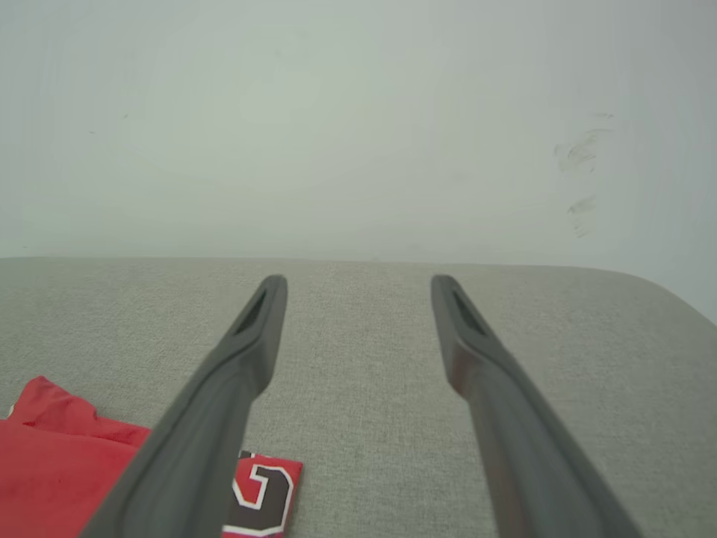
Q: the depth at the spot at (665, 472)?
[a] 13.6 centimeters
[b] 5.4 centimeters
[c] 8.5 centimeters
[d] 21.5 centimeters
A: [d]
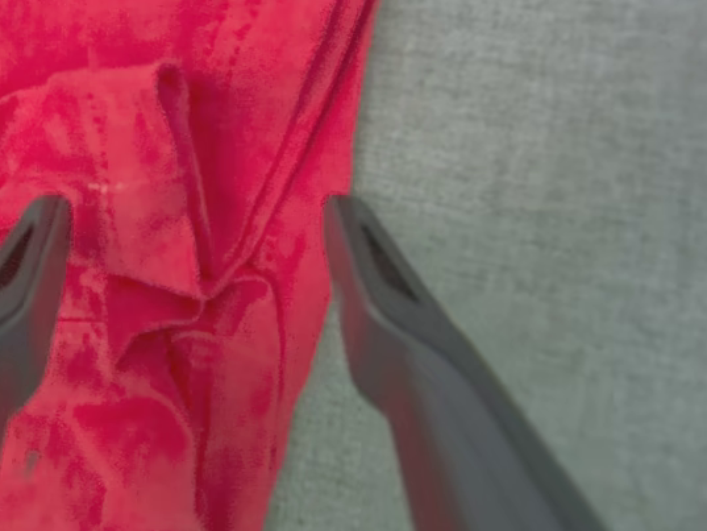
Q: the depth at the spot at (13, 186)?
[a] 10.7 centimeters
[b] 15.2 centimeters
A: [a]
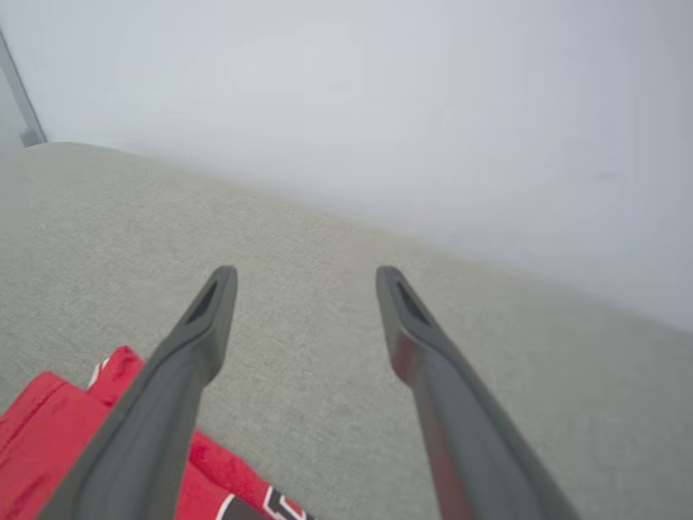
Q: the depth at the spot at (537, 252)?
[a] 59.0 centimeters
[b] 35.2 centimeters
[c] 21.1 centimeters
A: [a]
